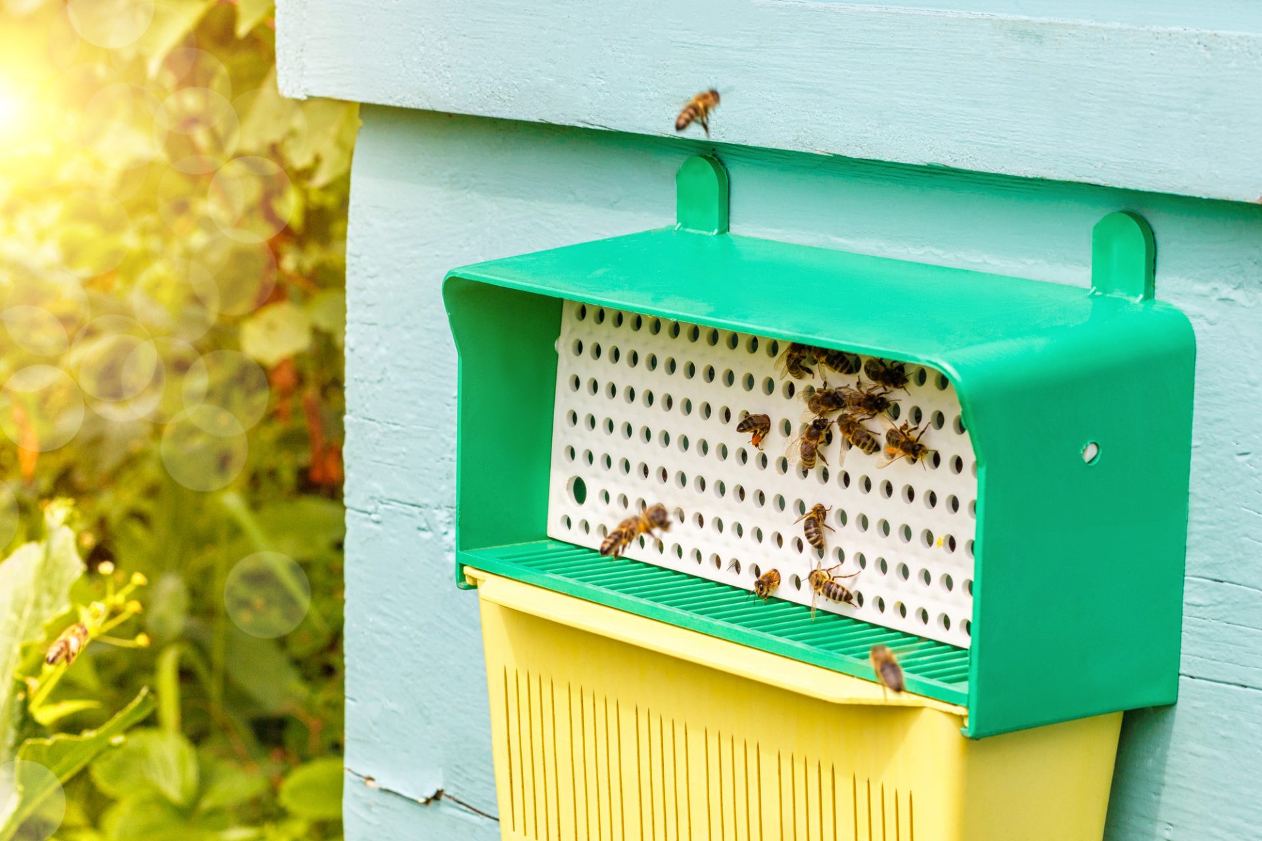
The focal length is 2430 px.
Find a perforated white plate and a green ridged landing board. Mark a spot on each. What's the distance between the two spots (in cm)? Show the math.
Perforated white plate: at (745, 491), depth: about 64.5 cm
Green ridged landing board: at (728, 612), depth: about 62.6 cm
Difference in the image plane: about 3.1 cm
Depth difference = 64.5 - 62.6 = 1.9 cm
Distance = sqrt(difference in the image plane^2 + depth difference^2) = sqrt(3.1^2 + 1.9^2) = 3.6 cm
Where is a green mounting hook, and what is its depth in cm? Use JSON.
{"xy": [1123, 256], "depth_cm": 59.0}
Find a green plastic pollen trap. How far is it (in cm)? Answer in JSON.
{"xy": [1019, 409], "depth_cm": 55.3}
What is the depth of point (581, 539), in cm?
68.7
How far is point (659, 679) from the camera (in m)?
0.639
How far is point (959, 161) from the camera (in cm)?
60.9
